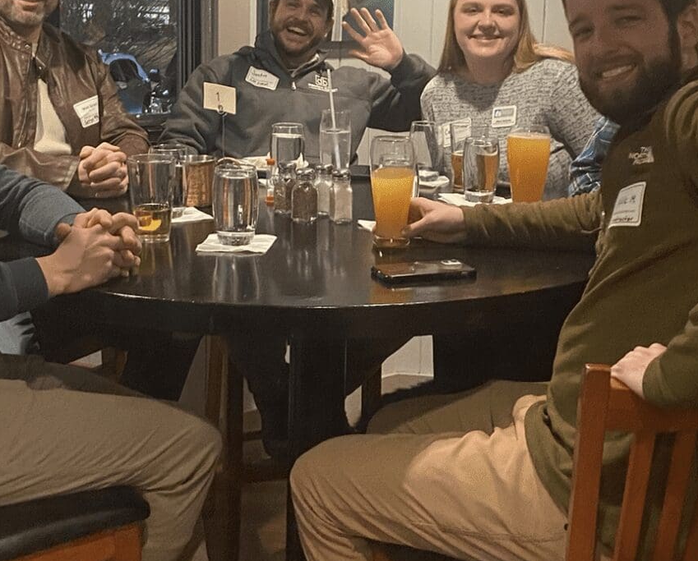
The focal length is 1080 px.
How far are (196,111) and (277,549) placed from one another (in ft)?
4.57

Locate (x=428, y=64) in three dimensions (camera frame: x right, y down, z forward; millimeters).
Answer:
(288, -783, 3920)

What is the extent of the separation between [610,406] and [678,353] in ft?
0.32

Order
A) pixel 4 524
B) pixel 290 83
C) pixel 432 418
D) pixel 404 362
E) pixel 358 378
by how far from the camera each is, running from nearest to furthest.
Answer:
pixel 4 524
pixel 432 418
pixel 358 378
pixel 290 83
pixel 404 362

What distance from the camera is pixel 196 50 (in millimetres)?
3667

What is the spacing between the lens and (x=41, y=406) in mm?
1749

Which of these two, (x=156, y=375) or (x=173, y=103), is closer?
(x=156, y=375)

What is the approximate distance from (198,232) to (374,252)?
38 centimetres

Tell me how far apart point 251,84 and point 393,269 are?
6.06ft

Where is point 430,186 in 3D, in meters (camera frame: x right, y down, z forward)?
(0.20, -0.23, 2.61)

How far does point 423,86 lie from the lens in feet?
11.8

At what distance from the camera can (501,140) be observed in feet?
10.1

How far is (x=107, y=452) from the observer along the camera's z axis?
5.65 feet

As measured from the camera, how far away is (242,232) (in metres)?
2.01

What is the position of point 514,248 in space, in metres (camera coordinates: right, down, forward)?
(0.31, -0.06, 2.04)

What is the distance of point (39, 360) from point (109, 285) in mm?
359

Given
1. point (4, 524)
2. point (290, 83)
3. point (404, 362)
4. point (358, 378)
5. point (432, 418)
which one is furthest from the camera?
point (404, 362)

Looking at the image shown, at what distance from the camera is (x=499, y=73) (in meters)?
3.23

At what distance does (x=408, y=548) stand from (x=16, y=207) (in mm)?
1030

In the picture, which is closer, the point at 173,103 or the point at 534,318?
the point at 534,318

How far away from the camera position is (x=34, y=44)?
3074 mm

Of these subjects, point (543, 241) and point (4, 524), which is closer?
point (4, 524)

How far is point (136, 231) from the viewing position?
79.0 inches
